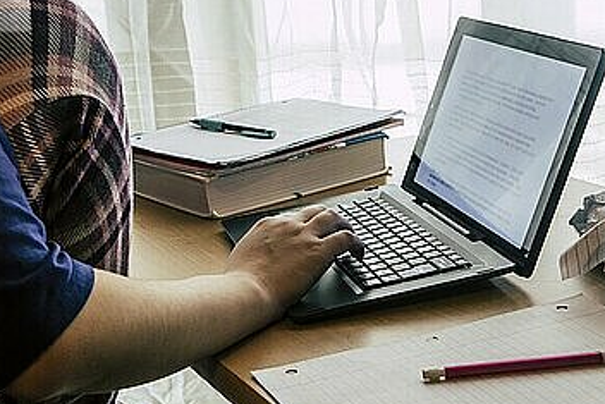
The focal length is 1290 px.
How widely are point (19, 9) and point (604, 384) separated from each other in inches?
17.9

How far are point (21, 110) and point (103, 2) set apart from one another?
90 cm

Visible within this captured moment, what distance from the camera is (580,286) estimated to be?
995 mm

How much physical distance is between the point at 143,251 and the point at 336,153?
0.24 m

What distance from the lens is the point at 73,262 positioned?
2.56 feet

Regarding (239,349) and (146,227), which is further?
(146,227)

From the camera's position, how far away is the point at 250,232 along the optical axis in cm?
104

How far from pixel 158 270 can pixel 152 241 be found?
0.30ft

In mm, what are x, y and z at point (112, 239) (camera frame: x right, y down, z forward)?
(-134, 27, 913)

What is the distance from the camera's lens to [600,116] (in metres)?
1.59

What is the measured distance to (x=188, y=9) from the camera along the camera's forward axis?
5.62 ft

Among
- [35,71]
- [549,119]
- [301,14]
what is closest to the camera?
[35,71]

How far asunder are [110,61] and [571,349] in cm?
38

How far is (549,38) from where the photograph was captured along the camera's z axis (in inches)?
41.1

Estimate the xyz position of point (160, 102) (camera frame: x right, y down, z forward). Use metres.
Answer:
(-0.19, -0.13, 1.73)

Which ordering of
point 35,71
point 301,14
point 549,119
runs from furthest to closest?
point 301,14 > point 549,119 > point 35,71

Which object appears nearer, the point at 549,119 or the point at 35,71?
the point at 35,71

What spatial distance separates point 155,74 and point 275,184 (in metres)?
0.51

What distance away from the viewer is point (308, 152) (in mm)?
1278

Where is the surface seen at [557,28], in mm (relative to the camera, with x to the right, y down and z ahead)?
(306, -208, 1563)

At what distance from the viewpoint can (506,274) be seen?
1009 millimetres

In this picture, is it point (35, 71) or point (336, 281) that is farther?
point (336, 281)

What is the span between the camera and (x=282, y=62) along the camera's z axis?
1.71 m
